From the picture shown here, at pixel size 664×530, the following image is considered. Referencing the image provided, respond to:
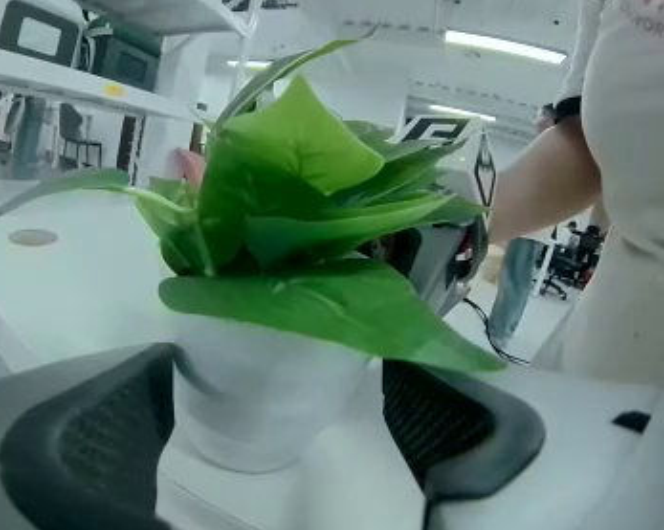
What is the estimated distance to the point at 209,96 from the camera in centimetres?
452.7

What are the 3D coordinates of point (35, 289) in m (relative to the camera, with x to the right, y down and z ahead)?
(-0.241, 0.034, 0.170)

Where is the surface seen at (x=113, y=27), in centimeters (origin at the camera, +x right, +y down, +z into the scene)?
(-63.9, -69.4, 52.4)

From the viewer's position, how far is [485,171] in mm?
218

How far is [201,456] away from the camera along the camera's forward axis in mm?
106

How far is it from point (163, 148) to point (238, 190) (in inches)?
61.82

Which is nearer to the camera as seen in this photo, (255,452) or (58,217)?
(255,452)

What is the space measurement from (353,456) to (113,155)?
396.1 centimetres

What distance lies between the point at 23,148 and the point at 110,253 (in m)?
3.96

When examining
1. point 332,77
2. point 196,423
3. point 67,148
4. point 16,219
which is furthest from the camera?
point 332,77

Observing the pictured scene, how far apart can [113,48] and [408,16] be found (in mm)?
3476

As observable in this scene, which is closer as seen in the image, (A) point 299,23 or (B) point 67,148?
(B) point 67,148

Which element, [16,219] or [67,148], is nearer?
[16,219]

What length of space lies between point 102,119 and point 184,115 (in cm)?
297.9

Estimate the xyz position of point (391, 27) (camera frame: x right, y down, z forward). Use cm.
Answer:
(89.3, -297.3, 297.3)

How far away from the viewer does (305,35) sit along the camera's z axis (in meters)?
3.66

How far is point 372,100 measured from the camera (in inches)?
175.95

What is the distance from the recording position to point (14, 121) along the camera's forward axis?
1.85 meters

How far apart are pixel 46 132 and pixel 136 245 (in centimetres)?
394.8

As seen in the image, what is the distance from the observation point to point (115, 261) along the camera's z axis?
0.27 meters

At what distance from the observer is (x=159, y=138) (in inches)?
48.79

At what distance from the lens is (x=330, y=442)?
0.527 feet

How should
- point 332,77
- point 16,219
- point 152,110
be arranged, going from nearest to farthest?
point 16,219, point 152,110, point 332,77
